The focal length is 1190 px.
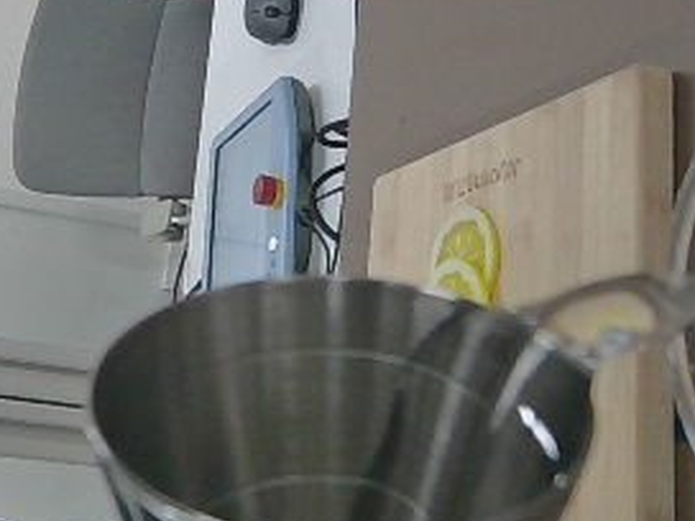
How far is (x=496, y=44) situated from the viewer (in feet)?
2.046

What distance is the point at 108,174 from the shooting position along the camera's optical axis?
7.247 feet

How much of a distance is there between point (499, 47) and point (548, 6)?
0.044m

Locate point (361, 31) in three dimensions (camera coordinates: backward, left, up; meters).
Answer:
(-0.789, -0.010, 0.153)

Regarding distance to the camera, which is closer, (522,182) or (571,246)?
(571,246)

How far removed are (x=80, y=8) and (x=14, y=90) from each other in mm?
470

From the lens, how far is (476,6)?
0.650m

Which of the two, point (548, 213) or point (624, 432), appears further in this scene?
point (548, 213)

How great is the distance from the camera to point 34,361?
25.40 inches

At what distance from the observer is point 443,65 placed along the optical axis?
26.54 inches

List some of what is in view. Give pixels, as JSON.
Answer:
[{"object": "jigger", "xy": [348, 496]}]

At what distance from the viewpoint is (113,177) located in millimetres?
2211

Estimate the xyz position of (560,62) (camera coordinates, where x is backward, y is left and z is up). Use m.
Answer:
(-0.567, -0.100, 0.094)

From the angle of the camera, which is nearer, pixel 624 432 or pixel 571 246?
pixel 624 432

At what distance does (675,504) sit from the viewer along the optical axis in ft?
1.504

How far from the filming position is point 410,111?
2.317ft

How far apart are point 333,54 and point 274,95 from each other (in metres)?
0.078

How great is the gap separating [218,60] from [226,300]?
1.259 meters
